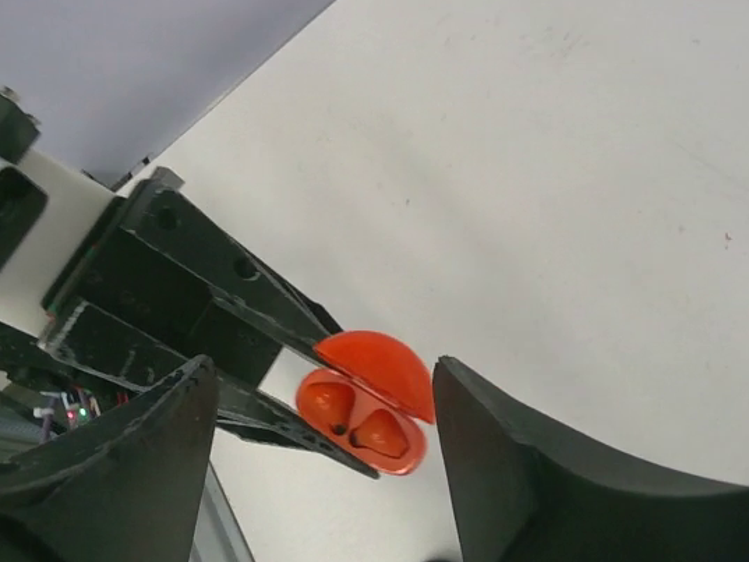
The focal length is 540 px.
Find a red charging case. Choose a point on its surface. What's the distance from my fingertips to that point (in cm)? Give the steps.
Where the fingertips would meet: at (326, 365), depth ≈ 14.9 cm
Red charging case: at (364, 402), depth ≈ 18.4 cm
Forward = object depth − fingertip depth = 18.4 − 14.9 = 3.5 cm
Right of the fingertips ≈ 1.3 cm
Down from the fingertips ≈ 1.7 cm
Total distance = √(forward² + right² + down²) = √(3.5² + 1.3² + 1.7²) = 4.1 cm
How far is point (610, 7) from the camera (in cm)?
46.9
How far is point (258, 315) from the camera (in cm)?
19.9
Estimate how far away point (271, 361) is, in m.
0.250
